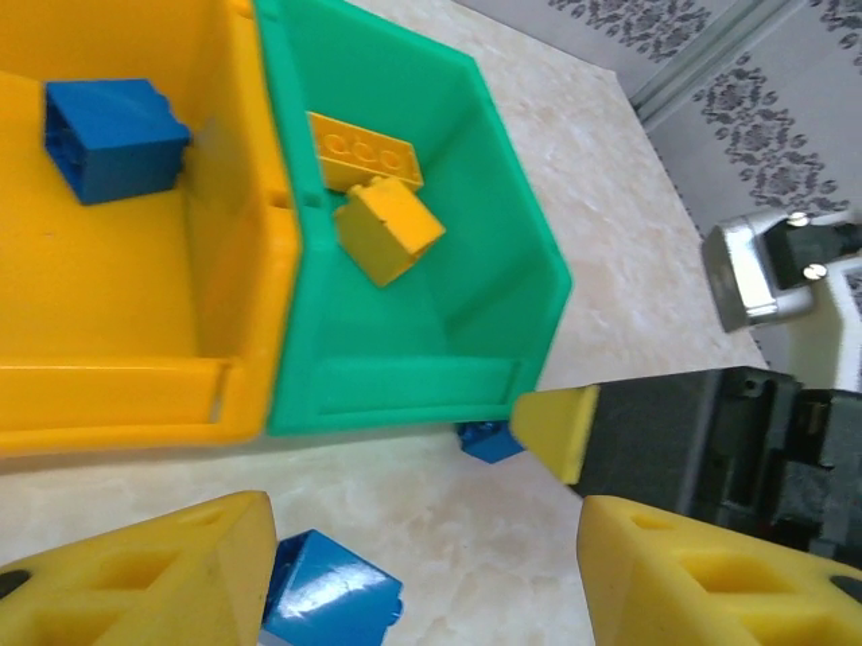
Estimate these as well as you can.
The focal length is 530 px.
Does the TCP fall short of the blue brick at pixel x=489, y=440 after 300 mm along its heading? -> no
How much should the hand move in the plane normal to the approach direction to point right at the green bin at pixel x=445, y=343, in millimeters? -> In the gripper's frame, pointing the fingers straight at the green bin at pixel x=445, y=343 calls for a shift of 10 mm to the right and 58 mm down.
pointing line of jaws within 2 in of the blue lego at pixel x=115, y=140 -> no
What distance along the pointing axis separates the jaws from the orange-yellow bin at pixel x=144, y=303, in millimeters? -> Roughly 117 mm.
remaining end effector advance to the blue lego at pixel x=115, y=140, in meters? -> Around 0.135 m to go.
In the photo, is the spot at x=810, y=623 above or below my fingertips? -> The spot at x=810, y=623 appears below the fingertips in the photo.
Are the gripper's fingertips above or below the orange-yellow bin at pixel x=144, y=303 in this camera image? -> The gripper's fingertips appear below the orange-yellow bin at pixel x=144, y=303 in the camera image.
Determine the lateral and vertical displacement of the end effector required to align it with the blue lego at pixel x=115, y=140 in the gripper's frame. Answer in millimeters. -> Aligning the claw with the blue lego at pixel x=115, y=140 in the tool frame takes 115 mm to the left and 49 mm up.
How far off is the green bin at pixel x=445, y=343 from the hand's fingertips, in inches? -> The gap is 7.3 in.
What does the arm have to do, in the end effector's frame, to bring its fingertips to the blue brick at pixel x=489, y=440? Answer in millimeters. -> The gripper should go 30 mm to the right, 85 mm down and 131 mm forward.
